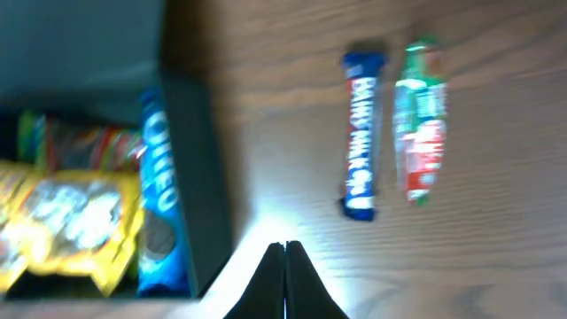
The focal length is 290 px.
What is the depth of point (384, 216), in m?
0.268
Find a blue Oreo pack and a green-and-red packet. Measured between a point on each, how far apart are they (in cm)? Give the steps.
Blue Oreo pack: at (162, 261), depth ≈ 23.0 cm
Green-and-red packet: at (420, 114), depth ≈ 22.8 cm
Difference in the image plane ≈ 23.7 cm
Depth difference = 23.0 − 22.8 = 0.2 cm
Straight-line distance = √(difference in the image plane² + depth difference²) = √(23.7² + 0.2²) = 23.7 cm
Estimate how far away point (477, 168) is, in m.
0.248
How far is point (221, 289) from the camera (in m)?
0.310
